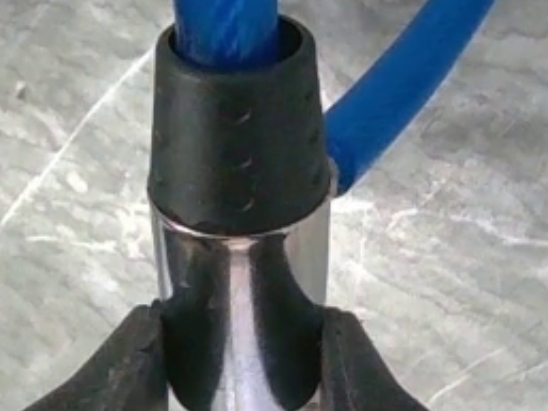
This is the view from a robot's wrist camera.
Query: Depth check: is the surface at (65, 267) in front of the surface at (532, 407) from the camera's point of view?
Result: Nope.
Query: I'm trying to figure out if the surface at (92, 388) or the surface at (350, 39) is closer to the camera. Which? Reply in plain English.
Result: Comparing the surface at (92, 388) with the surface at (350, 39), the nearer to the camera is the surface at (92, 388).
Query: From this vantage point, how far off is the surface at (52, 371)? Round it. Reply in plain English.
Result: The camera's distance to the surface at (52, 371) comes out to 37 cm.
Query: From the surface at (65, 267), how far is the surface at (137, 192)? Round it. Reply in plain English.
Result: The actual distance between the surface at (65, 267) and the surface at (137, 192) is close to 5 cm.
